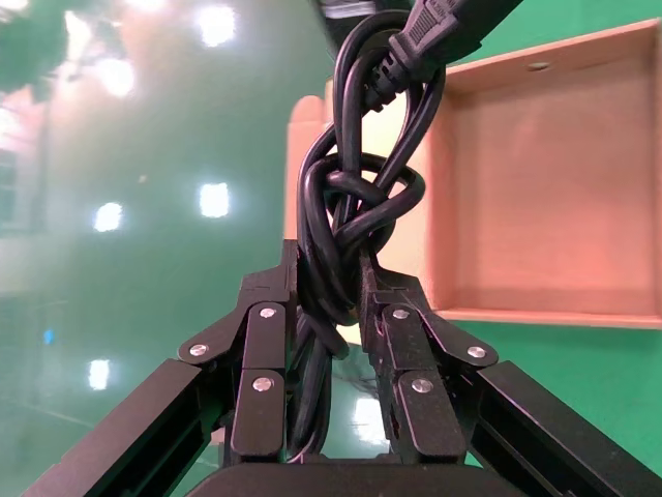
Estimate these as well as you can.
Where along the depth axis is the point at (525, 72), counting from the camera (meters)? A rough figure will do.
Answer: 0.44 meters.
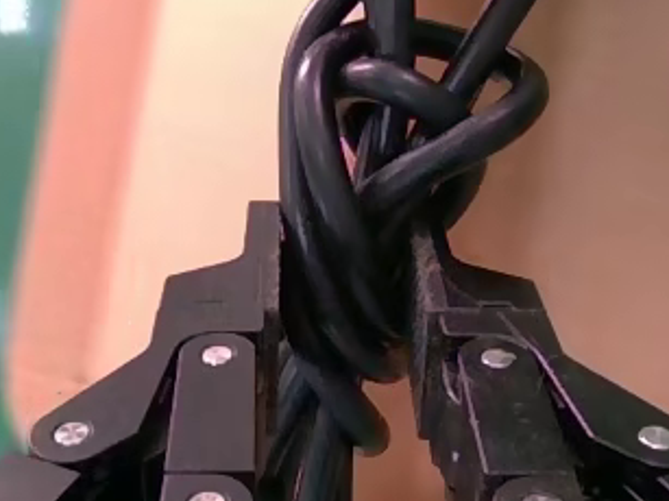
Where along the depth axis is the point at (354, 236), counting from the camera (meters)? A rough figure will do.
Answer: 0.15 meters.
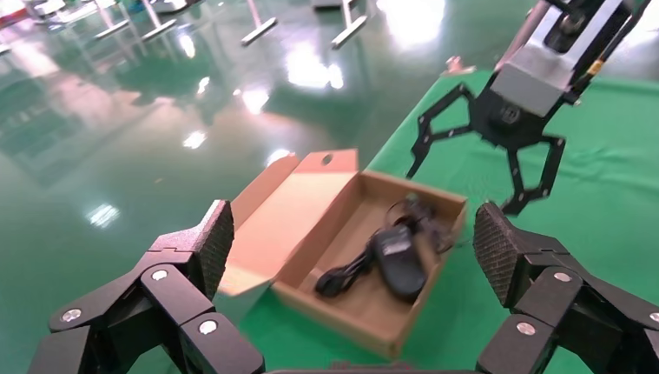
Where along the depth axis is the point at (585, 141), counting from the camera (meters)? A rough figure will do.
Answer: 0.66 meters.
